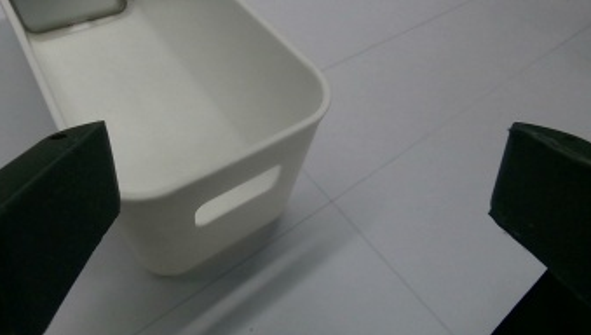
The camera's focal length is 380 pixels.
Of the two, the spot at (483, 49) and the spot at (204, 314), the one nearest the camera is the spot at (204, 314).
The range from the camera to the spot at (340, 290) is 203 millimeters.
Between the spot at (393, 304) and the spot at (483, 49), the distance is 260 millimeters.
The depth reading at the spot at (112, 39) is 284 millimeters.
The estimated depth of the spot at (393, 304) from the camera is 203 millimeters.
